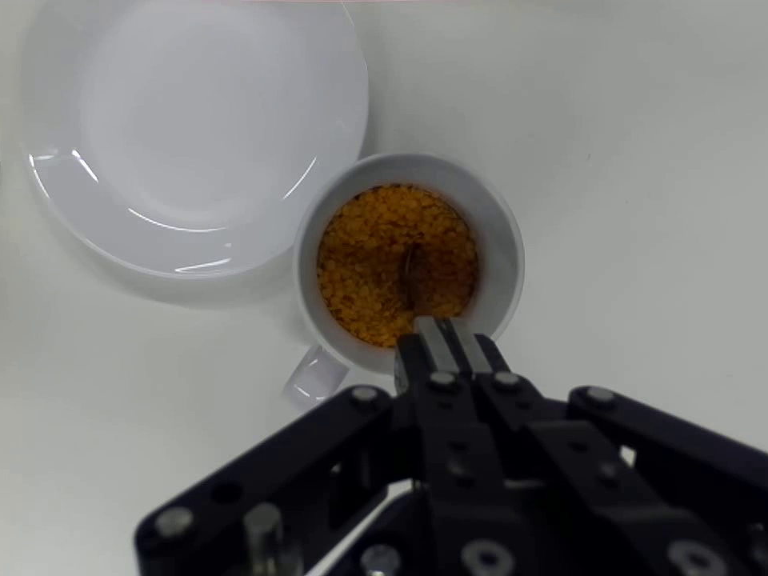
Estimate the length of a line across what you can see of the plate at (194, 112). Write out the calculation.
Actual size ≈ 18.5 cm
Edge pixels: (24, 141), (362, 141)
Size in pixels = 362 - 24 = 338 px
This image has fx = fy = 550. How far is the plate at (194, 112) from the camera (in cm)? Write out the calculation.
Depth = focal length * actual size / size in pixels = 550 * 18.5 / 338 = 30.1 cm
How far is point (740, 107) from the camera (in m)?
0.295
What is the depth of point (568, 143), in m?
0.300
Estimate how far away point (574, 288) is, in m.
0.302
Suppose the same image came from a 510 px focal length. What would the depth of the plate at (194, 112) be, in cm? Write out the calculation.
Depth = focal length * actual size / size in pixels = 510 * 18.5 / 338 = 27.9 cm
